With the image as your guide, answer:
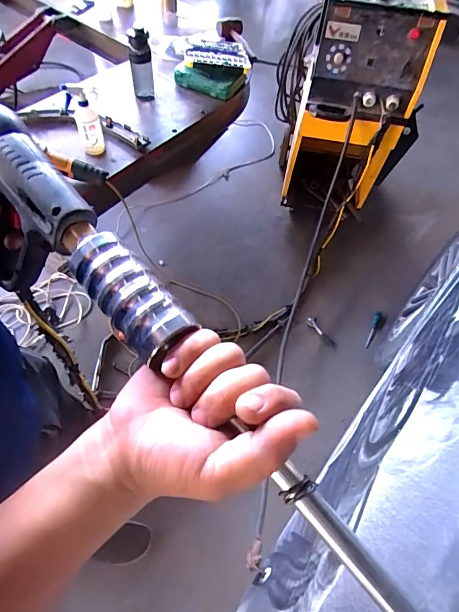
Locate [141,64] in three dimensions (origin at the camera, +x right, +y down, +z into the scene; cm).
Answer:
(-30.1, -82.9, 128.1)

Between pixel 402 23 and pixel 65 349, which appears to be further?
pixel 402 23

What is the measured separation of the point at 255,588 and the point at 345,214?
161.0 cm

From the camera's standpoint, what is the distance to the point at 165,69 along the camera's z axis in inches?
60.31

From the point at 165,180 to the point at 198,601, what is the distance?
1.68 metres

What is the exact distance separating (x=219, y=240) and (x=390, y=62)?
43.17 inches

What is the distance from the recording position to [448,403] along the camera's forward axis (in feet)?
1.40

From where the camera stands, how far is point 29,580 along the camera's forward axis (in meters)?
0.22

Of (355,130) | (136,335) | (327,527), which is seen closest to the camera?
(327,527)

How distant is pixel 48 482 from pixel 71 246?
6.55 inches

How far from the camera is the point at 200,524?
1131 millimetres

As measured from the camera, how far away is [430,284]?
4.800ft

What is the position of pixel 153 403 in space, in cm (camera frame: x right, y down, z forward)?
(-4.8, 6.2, 23.8)

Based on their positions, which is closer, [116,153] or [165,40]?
[116,153]

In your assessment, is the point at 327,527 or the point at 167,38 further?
the point at 167,38

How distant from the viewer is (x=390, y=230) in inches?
79.86

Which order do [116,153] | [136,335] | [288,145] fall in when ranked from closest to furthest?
1. [136,335]
2. [116,153]
3. [288,145]

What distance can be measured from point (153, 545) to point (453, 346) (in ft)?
3.46

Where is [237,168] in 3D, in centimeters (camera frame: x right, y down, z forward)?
(4.2, -75.3, 204.6)

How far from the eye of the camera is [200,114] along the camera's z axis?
1.39m

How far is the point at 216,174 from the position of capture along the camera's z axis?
208.7 centimetres

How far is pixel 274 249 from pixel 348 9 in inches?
38.94

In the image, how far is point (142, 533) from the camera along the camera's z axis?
3.725 ft
